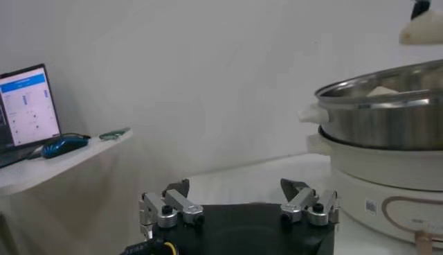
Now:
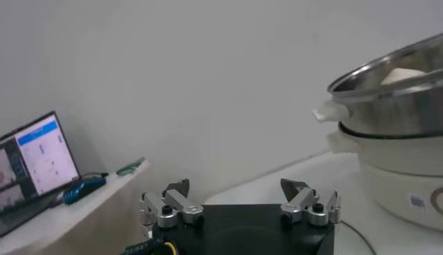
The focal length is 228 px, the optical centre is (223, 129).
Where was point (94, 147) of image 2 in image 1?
[80, 108]
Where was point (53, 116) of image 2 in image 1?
[42, 69]
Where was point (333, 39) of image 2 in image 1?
[332, 46]
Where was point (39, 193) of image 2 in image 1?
[15, 144]
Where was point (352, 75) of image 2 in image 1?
[341, 85]
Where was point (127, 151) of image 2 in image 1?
[113, 118]
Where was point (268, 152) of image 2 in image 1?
[251, 143]
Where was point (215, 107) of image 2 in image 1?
[208, 90]
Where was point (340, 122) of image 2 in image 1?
[320, 126]
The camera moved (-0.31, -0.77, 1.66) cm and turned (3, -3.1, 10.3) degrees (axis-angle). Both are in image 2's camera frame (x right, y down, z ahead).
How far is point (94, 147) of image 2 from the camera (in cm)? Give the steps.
In image 1: (80, 108)
Lens distortion: small
With the camera's turn undone = (80, 108) rotated by (-3, 3.1, -10.3) degrees = (96, 144)
Disparity in y = 144 − 147 = -3 px, too small to triangulate
Estimated depth ≈ 79.6 cm
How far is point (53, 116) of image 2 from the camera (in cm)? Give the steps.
In image 1: (42, 69)
Lens distortion: small
With the camera's turn undone = (42, 69) rotated by (-3, 3.1, -10.3) degrees = (56, 114)
Disparity in x = 56 − 53 = 3 px, too small to triangulate
Estimated depth ≈ 72.1 cm
